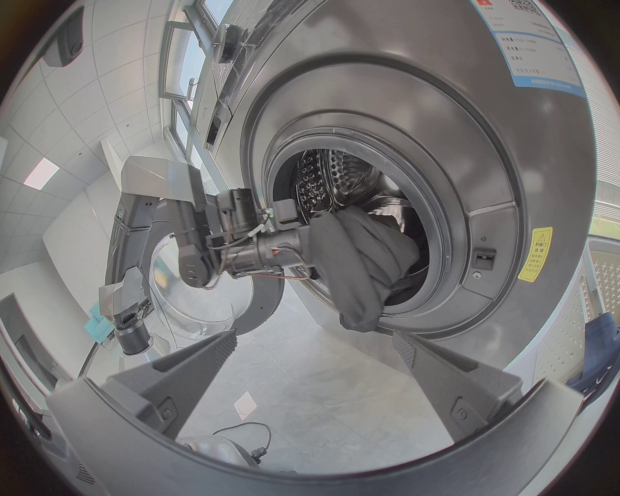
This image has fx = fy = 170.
Determine whether the spot at pixel (431, 272) or the spot at pixel (240, 297) is closer to the camera.
A. the spot at pixel (240, 297)
B. the spot at pixel (431, 272)
Answer: B
Depth to the spot at pixel (269, 193), please.
A. 29.0 cm
B. 46.1 cm
Answer: A
depth from camera for the spot at pixel (318, 335)
A. 64.2 cm
B. 35.2 cm
C. 19.3 cm
Answer: A
Of the spot at pixel (164, 222) and the spot at pixel (276, 328), which lies nearer to the camera?
A. the spot at pixel (276, 328)
B. the spot at pixel (164, 222)
Answer: B
What depth does the camera see the spot at pixel (234, 148) at?
A. 47.6 cm
B. 27.1 cm
Answer: B
